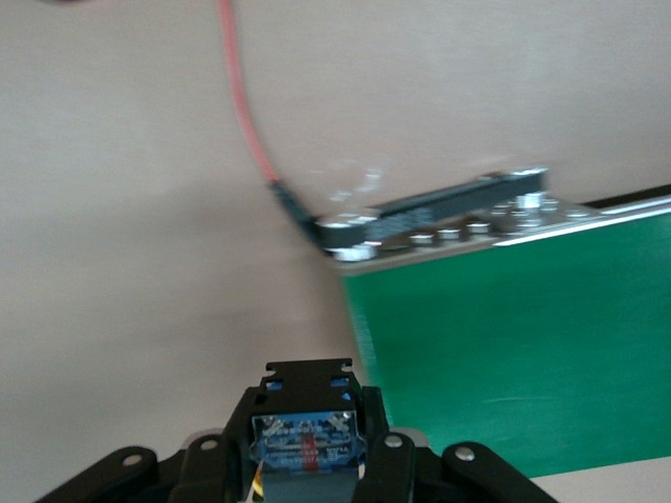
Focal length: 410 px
The estimated distance from the surface at (x=192, y=296) to the surface at (x=263, y=160) is 4.1 inches.
The estimated depth of the surface at (x=263, y=160) from the camera is 9.9 inches.
The surface at (x=574, y=250) appears at a camera distance of 7.9 inches.
For the surface at (x=286, y=24) versus the surface at (x=293, y=386), the deeper object is the surface at (x=286, y=24).
The surface at (x=366, y=85) has a depth from the camera of 9.4 inches.
Measured in 3D, the distance from the surface at (x=366, y=85) to the surface at (x=286, y=24) is 2.2 inches.
Relative to the camera, the surface at (x=192, y=296) sits at a depth of 10.9 inches.
